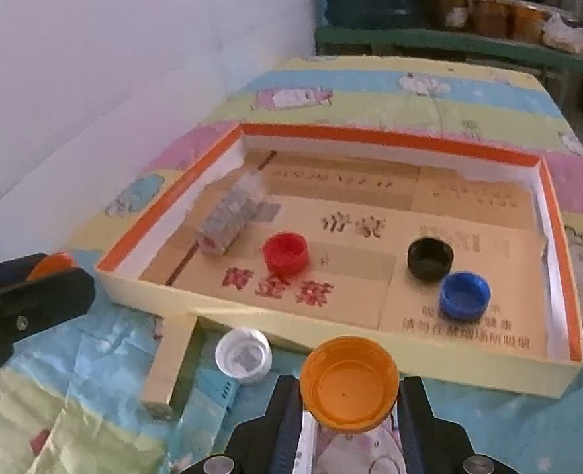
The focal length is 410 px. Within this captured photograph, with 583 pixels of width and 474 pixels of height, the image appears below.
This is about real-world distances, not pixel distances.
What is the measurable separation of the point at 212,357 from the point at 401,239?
0.151m

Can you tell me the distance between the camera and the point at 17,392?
0.218m

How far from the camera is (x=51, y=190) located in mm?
331

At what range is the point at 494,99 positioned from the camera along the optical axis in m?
0.523

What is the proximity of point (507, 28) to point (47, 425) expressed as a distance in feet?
3.927

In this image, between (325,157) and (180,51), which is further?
(180,51)

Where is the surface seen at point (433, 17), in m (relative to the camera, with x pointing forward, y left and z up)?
(0.944, -0.355, 0.606)

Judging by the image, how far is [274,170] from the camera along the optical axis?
0.389 meters

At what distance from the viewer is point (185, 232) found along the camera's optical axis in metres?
0.326

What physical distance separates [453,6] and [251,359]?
1.050 m

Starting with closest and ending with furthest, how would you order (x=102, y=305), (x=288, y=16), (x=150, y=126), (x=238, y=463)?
(x=238, y=463)
(x=102, y=305)
(x=150, y=126)
(x=288, y=16)

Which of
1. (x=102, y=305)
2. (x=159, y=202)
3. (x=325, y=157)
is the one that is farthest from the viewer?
(x=325, y=157)

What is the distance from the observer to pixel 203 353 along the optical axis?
0.746 feet

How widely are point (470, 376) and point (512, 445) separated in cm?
4.3

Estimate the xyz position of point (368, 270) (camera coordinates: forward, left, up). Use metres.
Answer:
(0.264, -0.050, -0.022)

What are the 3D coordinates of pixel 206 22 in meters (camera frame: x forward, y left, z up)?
(0.527, 0.132, 0.311)

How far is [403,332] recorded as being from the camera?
224mm

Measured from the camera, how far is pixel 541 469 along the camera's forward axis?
146 mm

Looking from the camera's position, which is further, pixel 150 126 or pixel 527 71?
pixel 527 71

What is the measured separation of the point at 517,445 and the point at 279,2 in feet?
2.773

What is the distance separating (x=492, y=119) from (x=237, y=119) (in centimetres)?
32.8

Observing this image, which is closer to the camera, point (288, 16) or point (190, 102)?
point (190, 102)

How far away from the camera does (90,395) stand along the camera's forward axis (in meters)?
0.214
